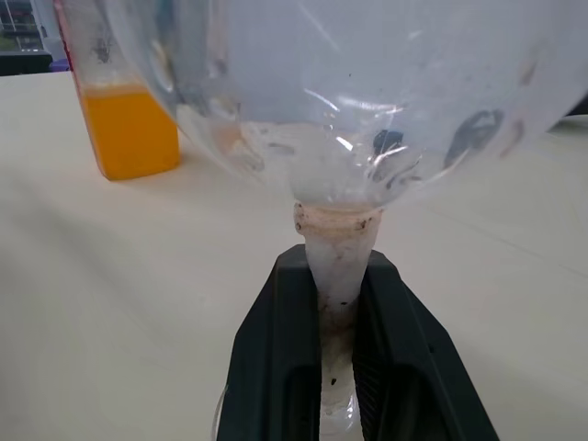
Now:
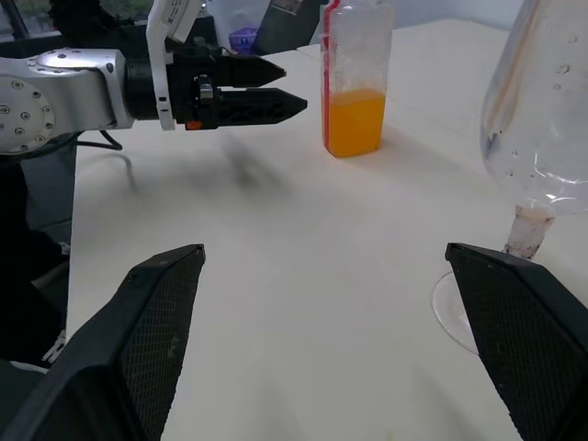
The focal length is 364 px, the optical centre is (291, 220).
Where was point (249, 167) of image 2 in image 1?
out of view
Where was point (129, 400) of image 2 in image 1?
on the gripper
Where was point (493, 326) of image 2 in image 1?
on the gripper
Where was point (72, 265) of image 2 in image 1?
out of view
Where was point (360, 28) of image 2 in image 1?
out of view
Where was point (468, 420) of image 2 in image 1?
out of view
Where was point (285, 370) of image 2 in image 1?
out of view
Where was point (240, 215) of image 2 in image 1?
out of view
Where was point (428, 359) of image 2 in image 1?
out of view
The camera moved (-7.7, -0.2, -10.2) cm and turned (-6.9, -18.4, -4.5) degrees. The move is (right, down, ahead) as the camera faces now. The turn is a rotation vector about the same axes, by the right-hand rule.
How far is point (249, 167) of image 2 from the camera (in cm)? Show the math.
Same point in image 1: out of view, so can't triangulate
Depth ≈ 35.5 cm
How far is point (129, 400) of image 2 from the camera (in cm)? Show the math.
Same point in image 1: it moves with the camera, so can't triangulate
Depth ≈ 5.8 cm
